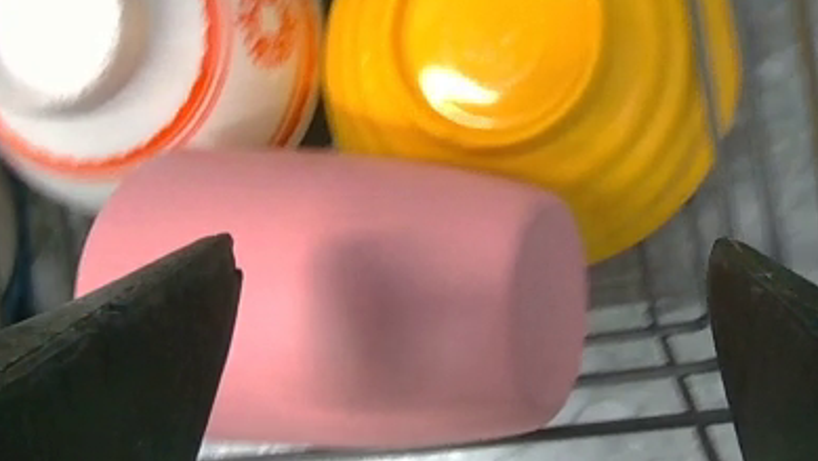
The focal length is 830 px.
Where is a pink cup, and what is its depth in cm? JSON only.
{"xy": [413, 299], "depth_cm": 16.6}
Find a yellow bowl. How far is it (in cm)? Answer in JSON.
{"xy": [512, 19], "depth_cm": 20.5}
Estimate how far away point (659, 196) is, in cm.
22.7
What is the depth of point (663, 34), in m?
0.21
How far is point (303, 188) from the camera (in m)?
0.19
